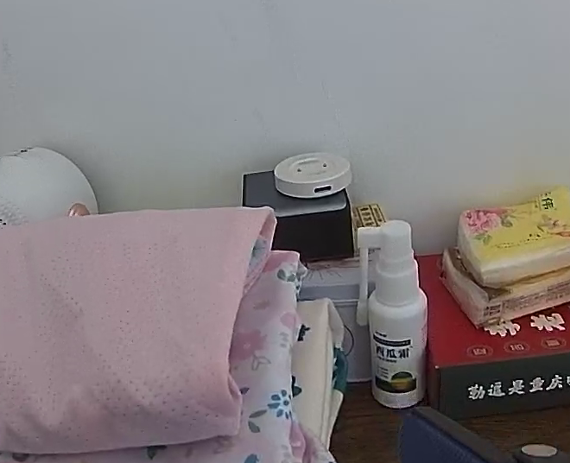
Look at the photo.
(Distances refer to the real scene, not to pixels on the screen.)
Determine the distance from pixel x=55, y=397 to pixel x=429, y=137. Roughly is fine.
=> ~24 cm
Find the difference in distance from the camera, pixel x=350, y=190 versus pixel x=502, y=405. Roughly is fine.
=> ~8 cm
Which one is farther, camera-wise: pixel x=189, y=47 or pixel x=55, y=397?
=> Pixel x=189, y=47
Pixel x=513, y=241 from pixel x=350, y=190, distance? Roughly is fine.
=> ~10 cm
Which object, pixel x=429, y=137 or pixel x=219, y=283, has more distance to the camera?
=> Pixel x=429, y=137
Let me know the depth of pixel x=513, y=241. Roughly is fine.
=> ~31 cm
